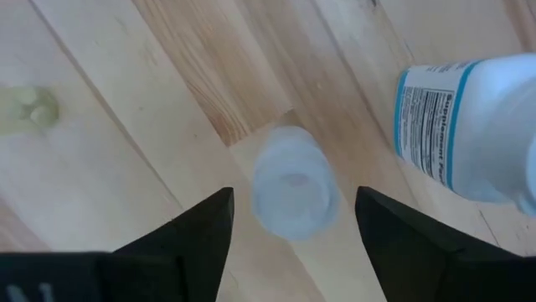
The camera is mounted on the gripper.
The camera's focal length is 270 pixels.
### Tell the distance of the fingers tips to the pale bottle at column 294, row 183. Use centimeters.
Something like 0.9 centimeters.

